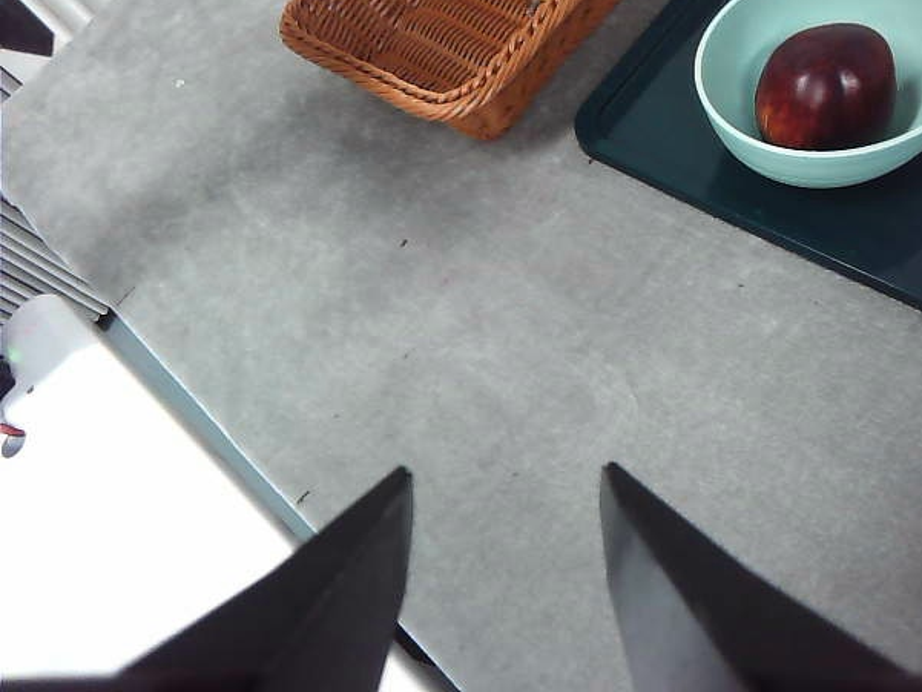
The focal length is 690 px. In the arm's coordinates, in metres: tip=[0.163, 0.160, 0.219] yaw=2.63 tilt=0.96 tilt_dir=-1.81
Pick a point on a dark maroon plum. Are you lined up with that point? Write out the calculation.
Dark maroon plum: pixel (827, 85)
Where the gripper would land if lowered vertically: (677, 630)
Gap right in the picture ≈ 0.101 m
Gap up in the picture ≈ 0.209 m
Picture right, in the arm's axes = (cos(yaw), sin(yaw)) = (cos(2.63), sin(2.63)) = (-0.872, 0.490)
Picture up, in the arm's axes = (-sin(yaw), cos(yaw)) = (-0.490, -0.872)
Move = gap right · picture right + gap up · picture up = 0.101 · (-0.872, 0.490) + 0.209 · (-0.490, -0.872) = (-0.190, -0.133) m
New position = tip + move = (0.163, 0.160) + (-0.190, -0.133) = (-0.027, 0.027) m
Distance to move = √((-0.190)² + (-0.133)²) = 0.232 m
Lined up (within 0.02 m)? 0.232 ≥ 0.02, so no
